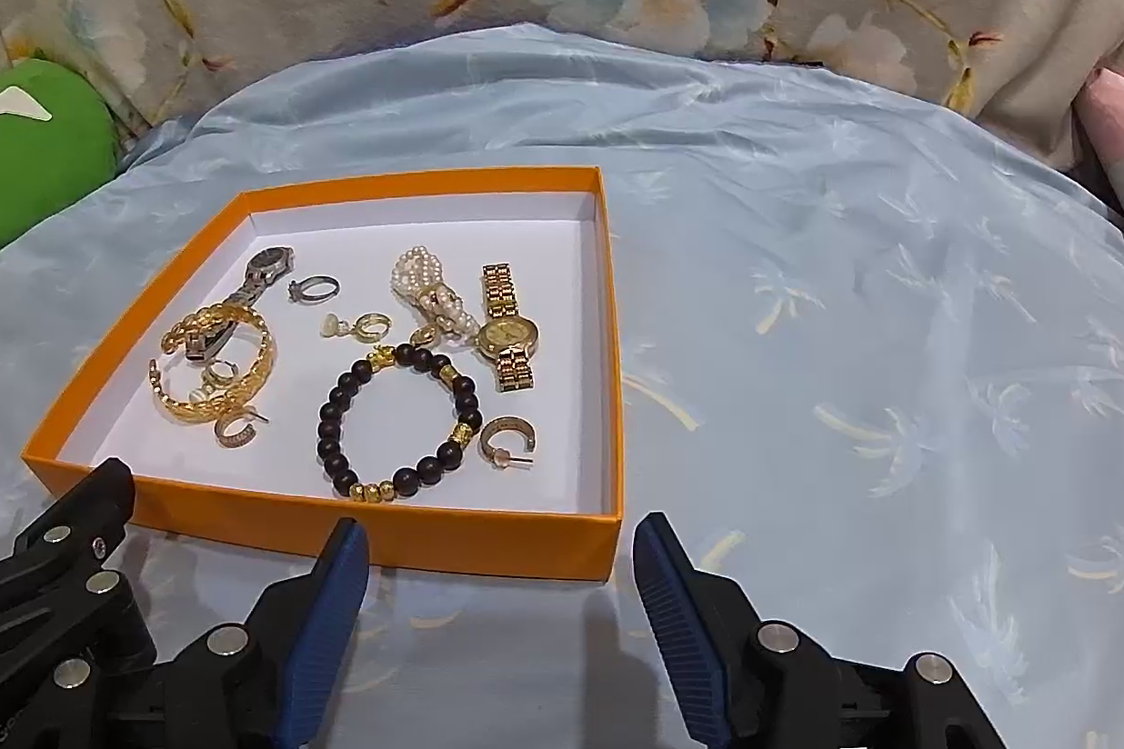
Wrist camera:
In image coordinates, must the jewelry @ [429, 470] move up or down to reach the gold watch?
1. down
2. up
2

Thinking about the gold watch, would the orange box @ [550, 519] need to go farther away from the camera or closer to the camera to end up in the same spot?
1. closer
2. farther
2

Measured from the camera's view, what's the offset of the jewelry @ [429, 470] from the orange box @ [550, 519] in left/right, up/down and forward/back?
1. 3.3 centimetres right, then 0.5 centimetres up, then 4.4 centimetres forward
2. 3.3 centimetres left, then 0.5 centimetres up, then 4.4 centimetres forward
2

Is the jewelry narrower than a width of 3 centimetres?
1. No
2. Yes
1

